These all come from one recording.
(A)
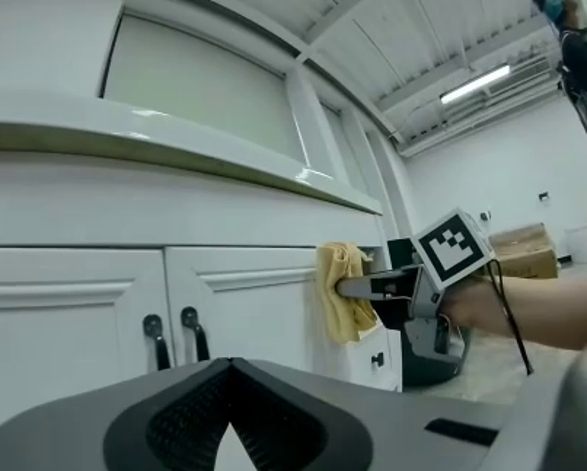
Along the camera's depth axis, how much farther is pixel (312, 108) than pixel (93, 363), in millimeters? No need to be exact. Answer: 1807
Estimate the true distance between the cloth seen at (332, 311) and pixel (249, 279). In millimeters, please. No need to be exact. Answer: 148
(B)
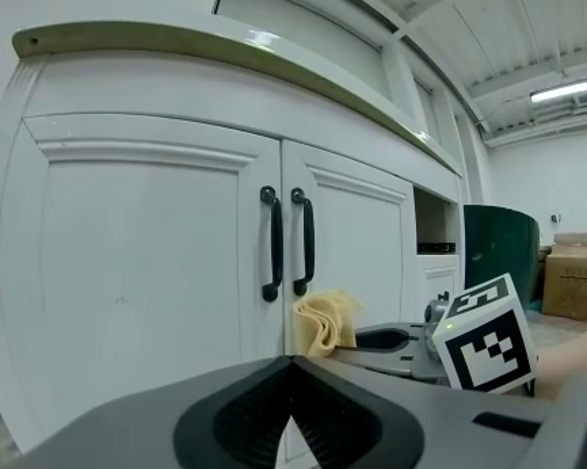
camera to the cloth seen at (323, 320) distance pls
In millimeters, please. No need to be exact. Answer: 191
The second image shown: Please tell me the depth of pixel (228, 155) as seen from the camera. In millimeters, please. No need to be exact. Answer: 204
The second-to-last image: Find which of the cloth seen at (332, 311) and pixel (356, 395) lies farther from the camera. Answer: cloth seen at (332, 311)
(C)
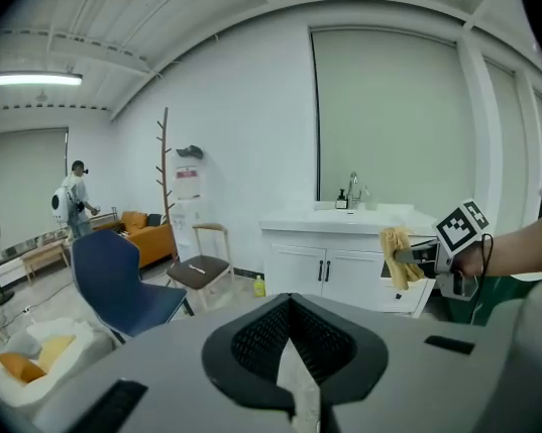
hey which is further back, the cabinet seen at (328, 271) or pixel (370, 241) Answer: cabinet seen at (328, 271)
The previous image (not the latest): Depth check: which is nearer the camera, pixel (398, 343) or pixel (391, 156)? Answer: pixel (398, 343)
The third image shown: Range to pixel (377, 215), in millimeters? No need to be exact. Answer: 772
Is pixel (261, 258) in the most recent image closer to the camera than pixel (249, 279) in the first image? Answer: No
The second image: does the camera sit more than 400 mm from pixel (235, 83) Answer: No
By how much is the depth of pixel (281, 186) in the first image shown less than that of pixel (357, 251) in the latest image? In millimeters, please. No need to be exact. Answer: 314
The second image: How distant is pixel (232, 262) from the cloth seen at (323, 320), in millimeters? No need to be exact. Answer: 108
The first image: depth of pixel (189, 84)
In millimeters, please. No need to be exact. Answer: 1129
